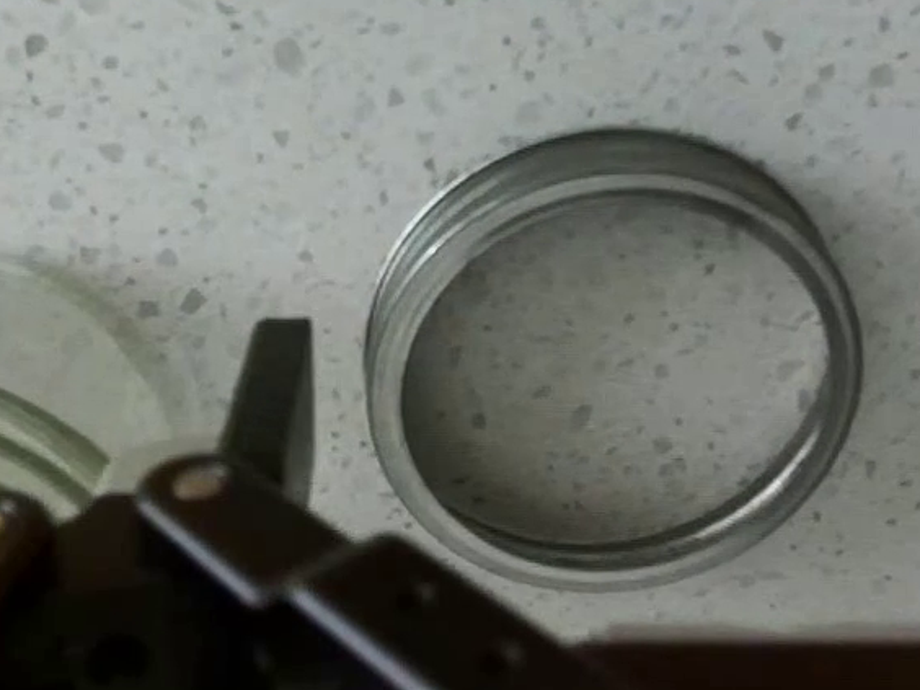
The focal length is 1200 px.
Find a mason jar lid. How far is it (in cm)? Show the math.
Location: (610, 317)
Opposite edges: (366, 358), (860, 358)
Span in pixels = 860 - 366 = 494 px
True span ≈ 8.6 cm
Depth = focal length × true span / span in pixels = 1200 × 8.6 / 494 = 20.9 cm
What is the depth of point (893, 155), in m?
0.208
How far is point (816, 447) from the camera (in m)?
0.227
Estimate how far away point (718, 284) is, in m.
0.218
